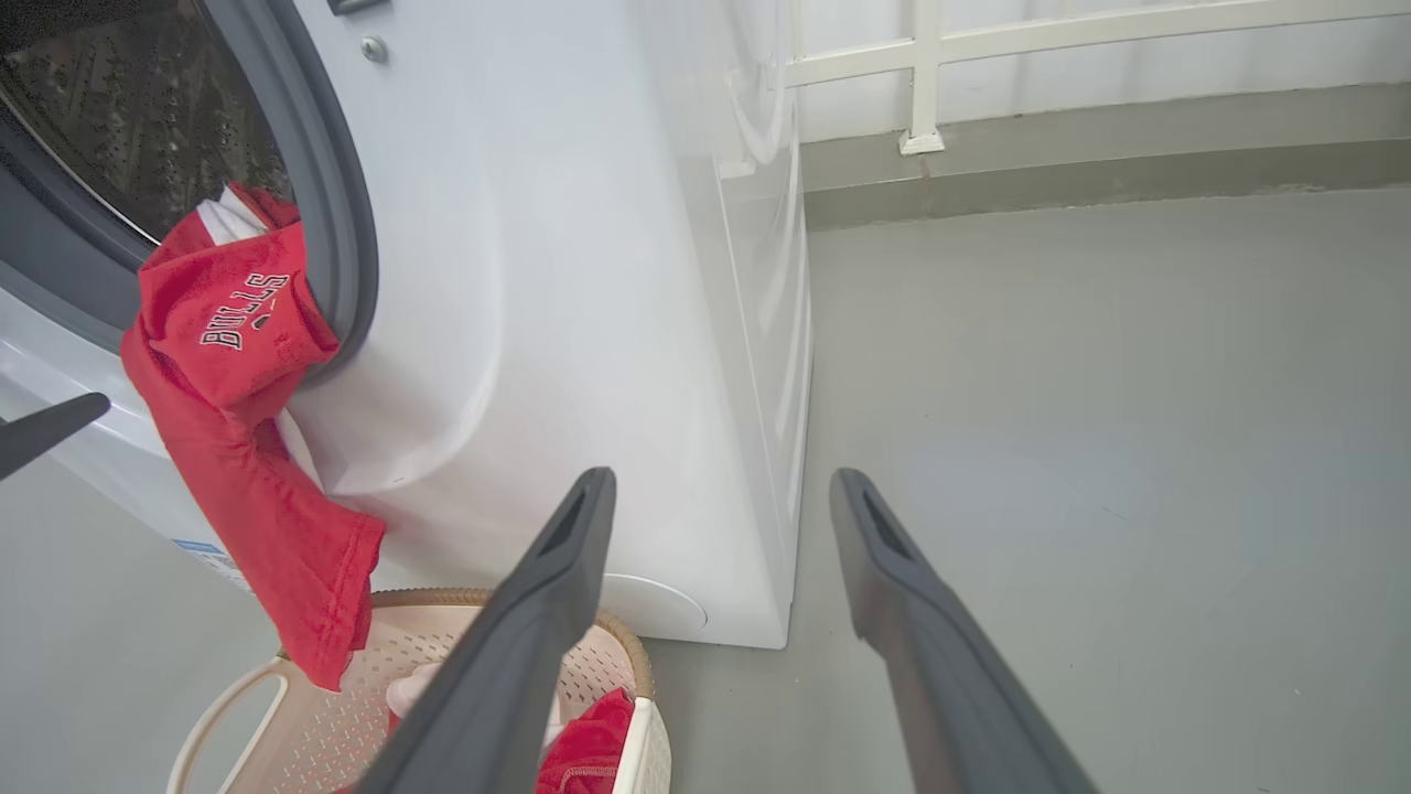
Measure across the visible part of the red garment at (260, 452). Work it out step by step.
Actual size ≈ 30.9 cm
Edge pixels: (188, 215), (333, 689)
Size in pixels = √((333 - 188)² + (689 - 215)²) = 496 px
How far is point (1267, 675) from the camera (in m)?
0.34
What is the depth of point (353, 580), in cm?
33.0
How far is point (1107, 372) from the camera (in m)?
0.58
